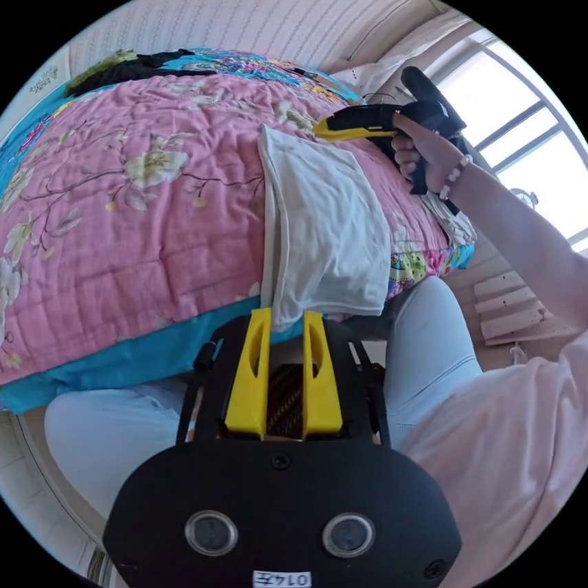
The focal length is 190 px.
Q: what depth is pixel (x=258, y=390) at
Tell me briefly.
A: Roughly 0.068 metres.
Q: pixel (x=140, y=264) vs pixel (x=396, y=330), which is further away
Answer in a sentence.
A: Pixel (x=396, y=330) is further away.
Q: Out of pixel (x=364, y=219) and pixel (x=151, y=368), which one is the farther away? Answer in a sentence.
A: The farther one is pixel (x=364, y=219).
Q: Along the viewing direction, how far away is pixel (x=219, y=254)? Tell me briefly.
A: Roughly 0.219 metres.
